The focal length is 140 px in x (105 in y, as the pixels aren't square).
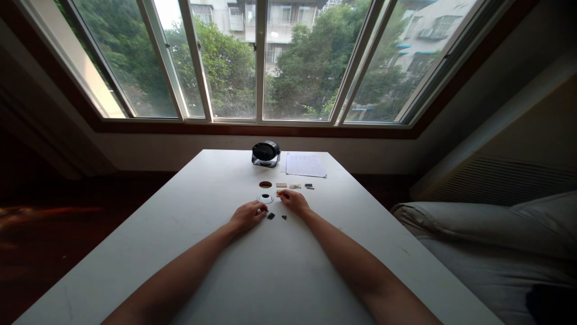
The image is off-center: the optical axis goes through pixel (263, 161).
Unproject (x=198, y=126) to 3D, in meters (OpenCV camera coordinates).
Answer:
(-0.652, -0.466, 1.404)

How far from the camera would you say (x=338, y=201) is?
563 mm

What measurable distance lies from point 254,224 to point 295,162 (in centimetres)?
54.9

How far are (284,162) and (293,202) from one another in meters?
0.419

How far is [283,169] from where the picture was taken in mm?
785

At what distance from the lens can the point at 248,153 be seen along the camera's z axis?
38.60 inches

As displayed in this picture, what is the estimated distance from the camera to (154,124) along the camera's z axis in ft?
4.628

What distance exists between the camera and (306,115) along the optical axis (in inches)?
284.75

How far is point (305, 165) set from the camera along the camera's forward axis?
0.831m

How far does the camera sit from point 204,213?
0.504 m

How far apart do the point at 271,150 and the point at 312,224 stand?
0.472 metres

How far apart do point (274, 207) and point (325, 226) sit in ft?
0.608

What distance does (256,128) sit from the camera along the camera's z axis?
149.0cm

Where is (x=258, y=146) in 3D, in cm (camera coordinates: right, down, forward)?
(-2.6, -10.7, 75.9)

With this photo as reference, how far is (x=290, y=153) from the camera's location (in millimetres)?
976

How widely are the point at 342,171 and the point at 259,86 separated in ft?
3.414

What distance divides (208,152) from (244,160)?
0.312 meters

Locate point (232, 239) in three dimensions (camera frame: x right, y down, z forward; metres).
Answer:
(-0.085, 0.285, 0.387)
